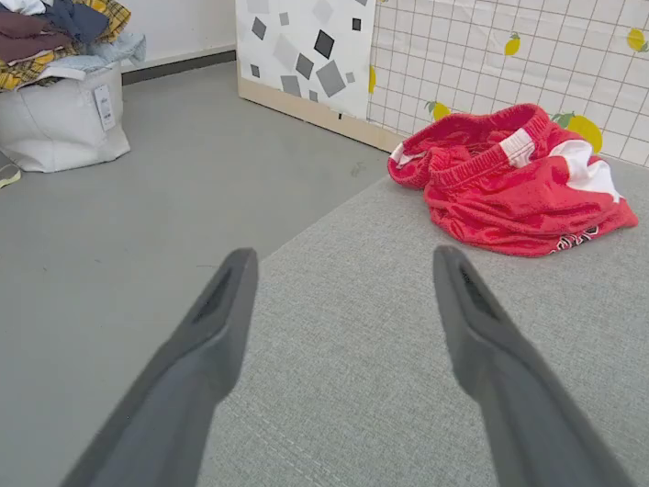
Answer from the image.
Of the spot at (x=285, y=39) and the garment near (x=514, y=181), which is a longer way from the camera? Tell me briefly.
The spot at (x=285, y=39) is farther.
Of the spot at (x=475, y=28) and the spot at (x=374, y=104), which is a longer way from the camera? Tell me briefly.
That would be the spot at (x=374, y=104).
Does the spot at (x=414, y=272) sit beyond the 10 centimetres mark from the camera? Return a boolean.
True
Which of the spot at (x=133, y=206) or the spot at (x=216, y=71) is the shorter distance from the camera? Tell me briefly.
It looks like the spot at (x=133, y=206) is nearer.
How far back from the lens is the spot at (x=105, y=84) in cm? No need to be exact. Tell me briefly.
Roughly 110 centimetres from the viewpoint.
